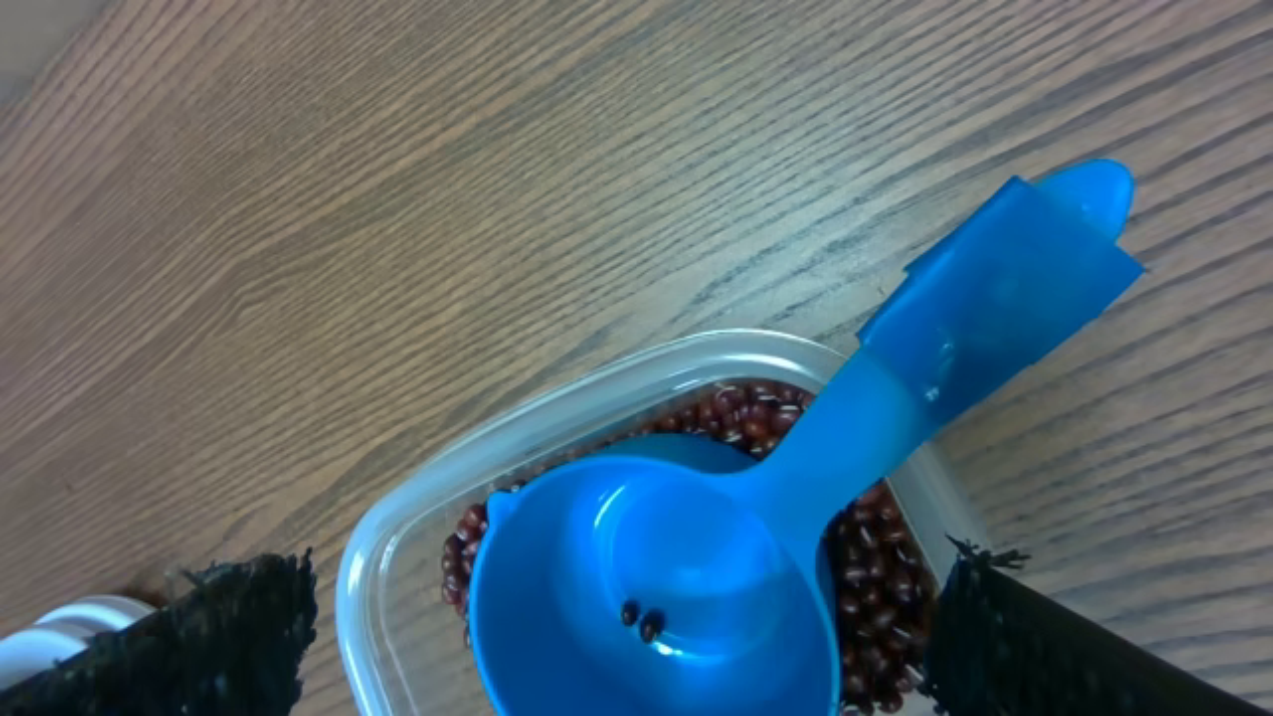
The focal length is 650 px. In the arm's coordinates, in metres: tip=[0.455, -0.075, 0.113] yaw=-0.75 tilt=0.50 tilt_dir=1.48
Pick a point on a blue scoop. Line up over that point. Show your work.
Blue scoop: at (673, 526)
Going straight down, the gripper lands at: (752, 451)
Error right in the picture ≈ -0.016 m
Error up in the picture ≈ -0.016 m
Picture right, in the arm's axes = (cos(yaw), sin(yaw)) = (cos(-0.75), sin(-0.75)) = (0.732, -0.682)
Picture up, in the arm's axes = (-sin(yaw), cos(yaw)) = (0.682, 0.732)
Move = error right × picture right + error up × picture up = -0.016 × (0.732, -0.682) + (-0.016) × (0.682, 0.732) = (-0.023, -0.001) m
Target = tip + move = (0.455, -0.075) + (-0.023, -0.001) = (0.432, -0.076) m
Distance to move = √((-0.023)² + (-0.001)²) = 0.023 m
Lined up before the move (within 0.02 m)? 0.023 ≥ 0.02, so no
